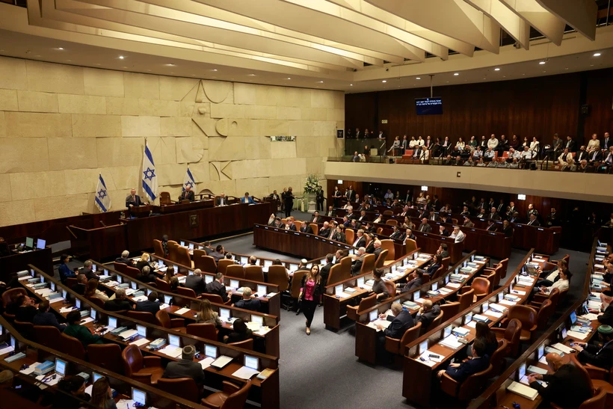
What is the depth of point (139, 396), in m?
4.652
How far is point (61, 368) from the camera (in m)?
5.363
